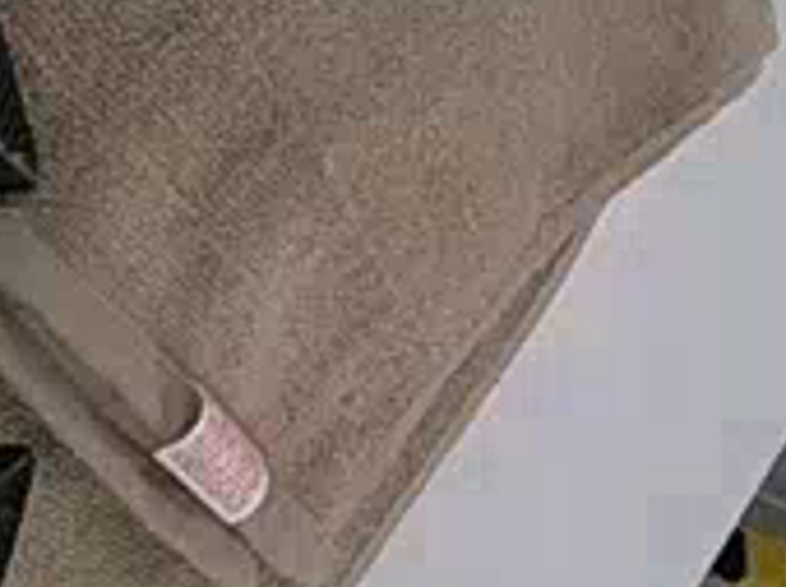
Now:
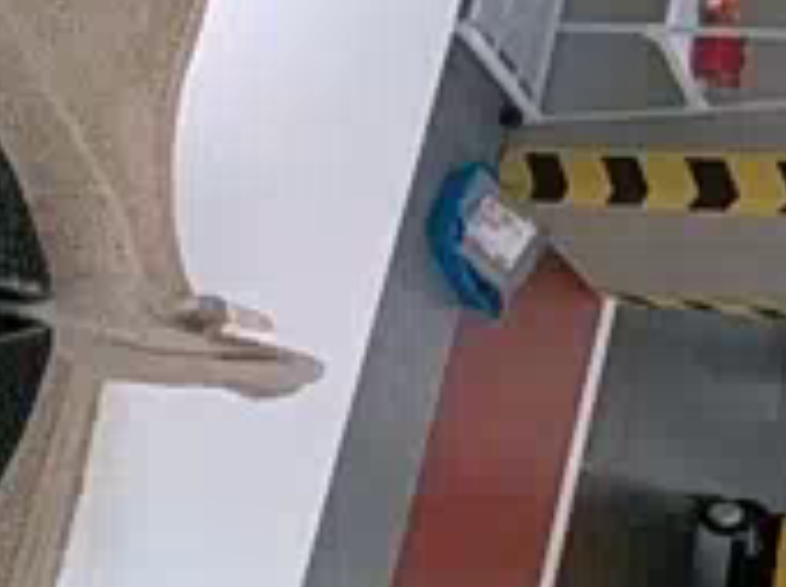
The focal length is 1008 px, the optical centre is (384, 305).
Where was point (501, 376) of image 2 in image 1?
out of view
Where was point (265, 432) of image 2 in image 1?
out of view
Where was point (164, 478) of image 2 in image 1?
out of view
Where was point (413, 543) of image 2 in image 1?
out of view
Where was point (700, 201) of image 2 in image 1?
out of view
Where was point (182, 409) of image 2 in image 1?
out of view
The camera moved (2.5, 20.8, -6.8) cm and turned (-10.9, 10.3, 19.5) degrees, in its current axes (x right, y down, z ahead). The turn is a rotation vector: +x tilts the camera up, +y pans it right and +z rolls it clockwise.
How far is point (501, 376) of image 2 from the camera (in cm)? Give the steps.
Match in image 1: out of view, so can't triangulate
Depth by eye ≈ 248.2 cm
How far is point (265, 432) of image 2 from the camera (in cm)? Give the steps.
Match in image 1: out of view, so can't triangulate
Depth by eye ≈ 43.7 cm
